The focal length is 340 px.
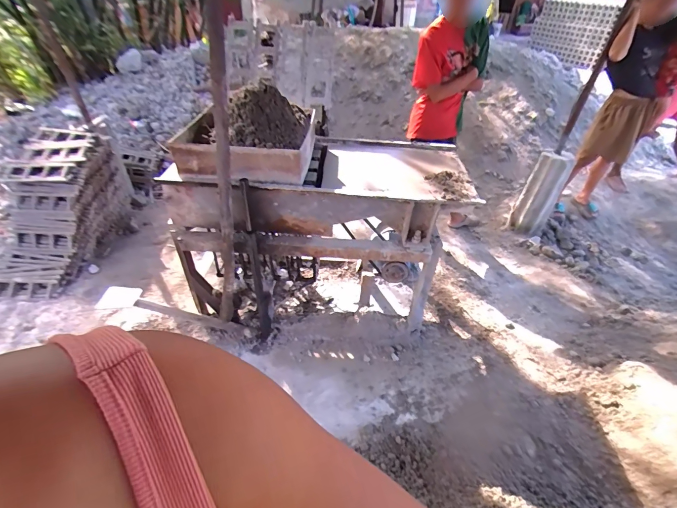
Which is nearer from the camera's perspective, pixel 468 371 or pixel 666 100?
pixel 468 371

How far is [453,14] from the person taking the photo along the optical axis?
5.422ft

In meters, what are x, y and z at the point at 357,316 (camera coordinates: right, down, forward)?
(0.094, 0.316, 1.722)

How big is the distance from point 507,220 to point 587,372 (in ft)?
4.151

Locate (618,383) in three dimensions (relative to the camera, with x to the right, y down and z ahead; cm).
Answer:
(125.1, 57.9, 152.0)

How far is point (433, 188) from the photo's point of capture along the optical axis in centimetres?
134.5

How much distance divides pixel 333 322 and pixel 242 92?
3.679 ft

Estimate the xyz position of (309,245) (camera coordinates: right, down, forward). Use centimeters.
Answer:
(-12.0, -3.6, 141.8)

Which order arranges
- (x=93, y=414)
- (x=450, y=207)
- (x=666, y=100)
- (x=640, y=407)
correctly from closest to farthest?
(x=93, y=414) → (x=450, y=207) → (x=640, y=407) → (x=666, y=100)

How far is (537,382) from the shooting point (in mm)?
1610

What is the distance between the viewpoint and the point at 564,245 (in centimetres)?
235.1

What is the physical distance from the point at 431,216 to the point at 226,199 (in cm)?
75.5

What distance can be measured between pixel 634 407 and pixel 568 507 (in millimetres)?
553

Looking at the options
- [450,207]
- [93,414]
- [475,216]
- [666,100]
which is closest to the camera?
[93,414]

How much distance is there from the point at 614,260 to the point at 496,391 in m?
1.459

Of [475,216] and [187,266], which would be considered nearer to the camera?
[187,266]

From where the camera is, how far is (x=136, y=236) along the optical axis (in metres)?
2.405

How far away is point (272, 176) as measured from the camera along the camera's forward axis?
1.254 m

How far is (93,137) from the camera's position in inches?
85.69

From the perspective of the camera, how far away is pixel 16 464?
135 millimetres

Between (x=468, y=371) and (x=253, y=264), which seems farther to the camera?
(x=468, y=371)

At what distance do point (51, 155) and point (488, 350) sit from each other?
2.772m

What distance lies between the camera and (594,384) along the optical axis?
155.2 cm
